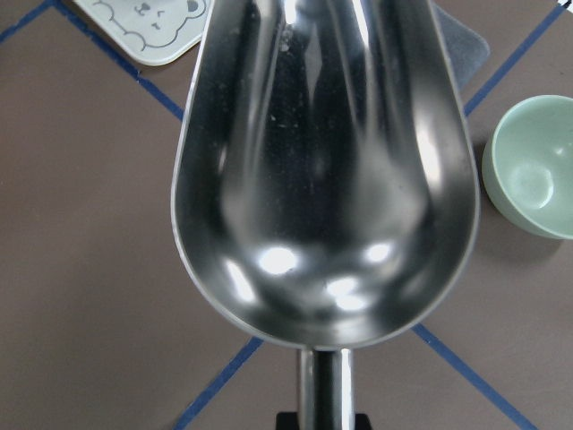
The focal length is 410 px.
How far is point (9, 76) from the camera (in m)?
0.40
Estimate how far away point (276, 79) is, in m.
0.16
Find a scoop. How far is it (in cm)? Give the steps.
Location: (325, 188)
Endpoints: (172, 215), (476, 215)
Span in the image = 476 - 172 = 304 px
Physical span ≈ 11.3 cm
Depth = focal length * physical span / span in the image = 410 * 11.3 / 304 = 15.2 cm
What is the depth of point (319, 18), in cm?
16.3
